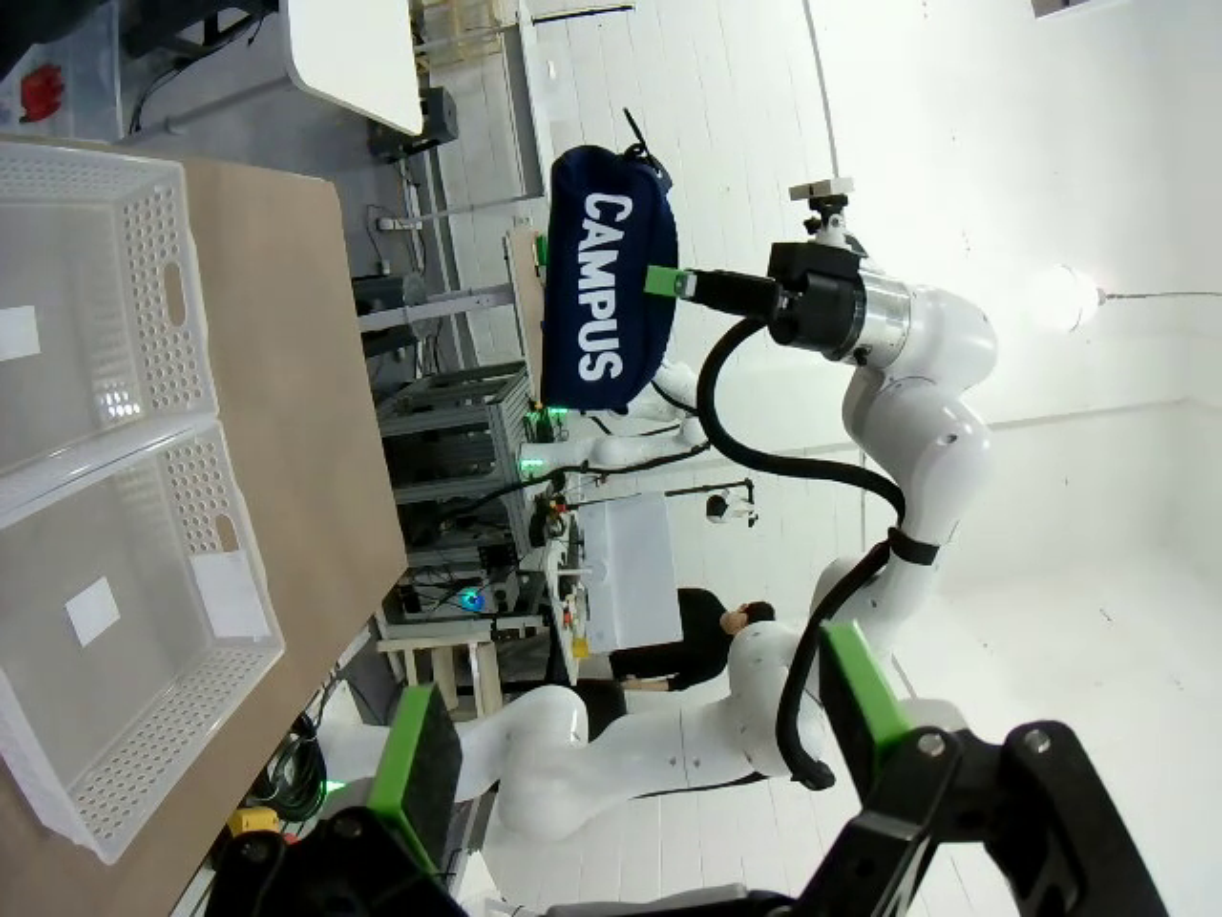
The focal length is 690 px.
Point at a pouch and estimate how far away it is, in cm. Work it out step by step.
Position in the image: (606, 289)
Opposite edges: (604, 411), (617, 153)
Size in the image = √((617 − 604)² + (411 − 153)²) = 258 px
Physical size ≈ 20.1 cm
Depth = focal length × physical size / size in the image = 690 × 20.1 / 258 = 53.8 cm
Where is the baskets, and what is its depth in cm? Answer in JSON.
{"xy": [165, 304], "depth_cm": 46.5}
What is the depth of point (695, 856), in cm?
278.8
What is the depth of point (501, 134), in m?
3.880
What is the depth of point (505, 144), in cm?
390.2
